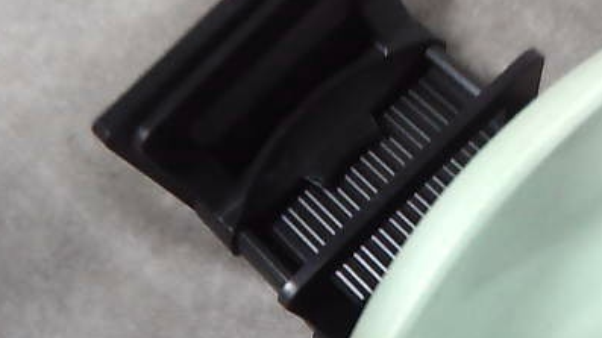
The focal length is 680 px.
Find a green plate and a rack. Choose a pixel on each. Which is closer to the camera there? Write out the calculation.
Green plate: at (570, 270), depth ≈ 15.0 cm
Rack: at (253, 117), depth ≈ 24.3 cm
Comparison: 15.0 < 24.3
Closer to the camera: green plate
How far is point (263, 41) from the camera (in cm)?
22.4
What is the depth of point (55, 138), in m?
0.308
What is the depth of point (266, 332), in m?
0.270
